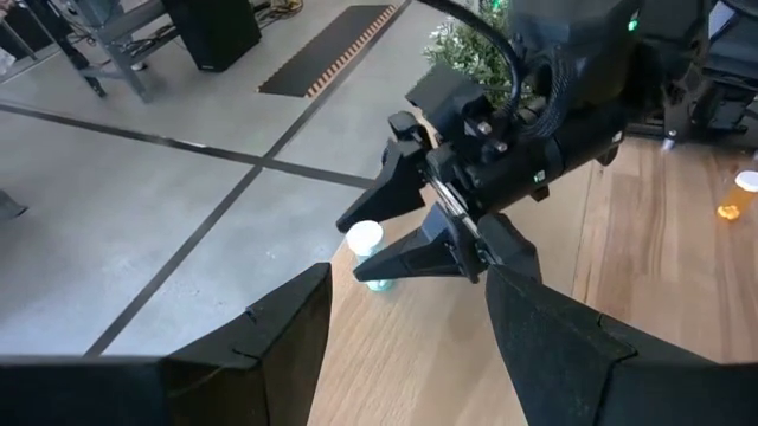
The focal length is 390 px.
Question: How far should I advance the hand so its fingertips are level with the white cap at (365, 245)?
Answer: 153 mm

Question: Does reaching the white cap at (365, 245) mean moving the hand left or right?
Answer: Left

